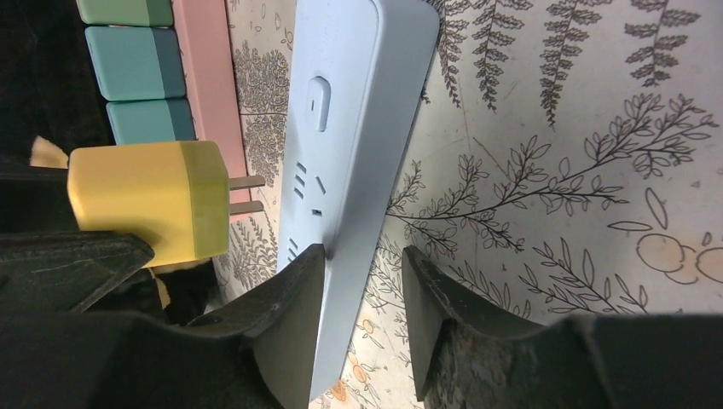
Someone facing the camera is told to glance toward the pink power strip. With 12 o'clock straight ahead, should they glance nearer 9 o'clock or 3 o'clock?
A: 3 o'clock
B: 9 o'clock
-> A
In the picture, is moving to the yellow plug from the centre a move away from or towards the right edge?
A: towards
B: away from
-> B
Which half of the photo could be discarded by mistake without losing the yellow plug, right or left?
A: left
B: right
-> B
Suppose scene points in front of the lens get negative z values. Which object's z is the maximum of the two, the yellow plug or the pink power strip?
A: the yellow plug
B: the pink power strip
-> A
